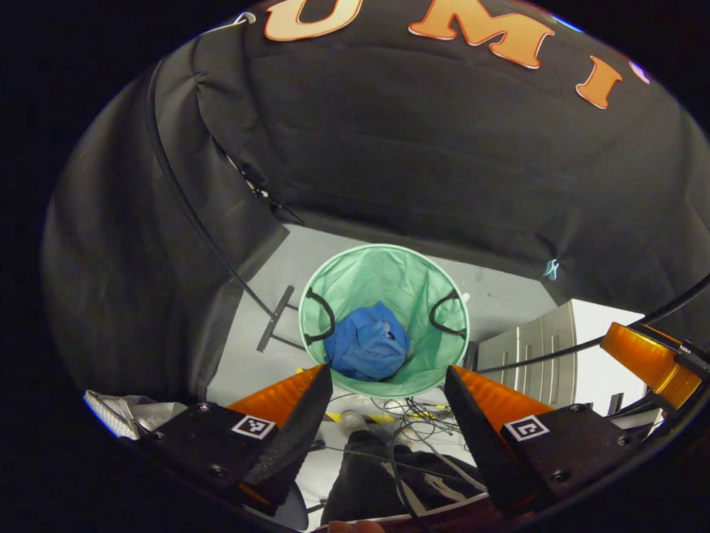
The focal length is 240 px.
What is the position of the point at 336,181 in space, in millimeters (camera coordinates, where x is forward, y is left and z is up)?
(847, 78, 363)

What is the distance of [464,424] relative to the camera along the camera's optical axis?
8.5 cm

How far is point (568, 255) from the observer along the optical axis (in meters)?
0.843

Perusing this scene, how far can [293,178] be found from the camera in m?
0.863

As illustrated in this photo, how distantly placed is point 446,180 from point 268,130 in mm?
683

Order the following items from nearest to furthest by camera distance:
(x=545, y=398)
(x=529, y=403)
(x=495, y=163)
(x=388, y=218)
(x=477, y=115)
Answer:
(x=529, y=403)
(x=545, y=398)
(x=477, y=115)
(x=495, y=163)
(x=388, y=218)

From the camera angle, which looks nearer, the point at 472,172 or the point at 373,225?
the point at 472,172

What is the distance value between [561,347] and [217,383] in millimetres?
1159

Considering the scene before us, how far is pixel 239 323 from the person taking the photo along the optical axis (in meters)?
0.878

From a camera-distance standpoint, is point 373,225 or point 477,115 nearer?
point 477,115

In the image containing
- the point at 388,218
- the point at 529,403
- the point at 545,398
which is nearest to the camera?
the point at 529,403

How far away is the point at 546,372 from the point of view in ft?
1.233

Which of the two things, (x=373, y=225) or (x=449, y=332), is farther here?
(x=373, y=225)

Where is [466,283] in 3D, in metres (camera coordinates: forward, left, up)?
(1.040, -0.530, -0.091)

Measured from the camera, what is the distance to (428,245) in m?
1.047

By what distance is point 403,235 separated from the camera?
3.401 ft

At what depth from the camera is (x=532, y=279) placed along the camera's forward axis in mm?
1050

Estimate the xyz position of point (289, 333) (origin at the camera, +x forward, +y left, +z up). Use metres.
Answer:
(0.865, 0.262, -0.290)

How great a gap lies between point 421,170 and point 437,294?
480mm

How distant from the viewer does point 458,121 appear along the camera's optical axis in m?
0.526

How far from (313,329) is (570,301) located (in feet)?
1.964

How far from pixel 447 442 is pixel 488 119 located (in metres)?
1.222

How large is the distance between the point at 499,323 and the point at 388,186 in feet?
2.775
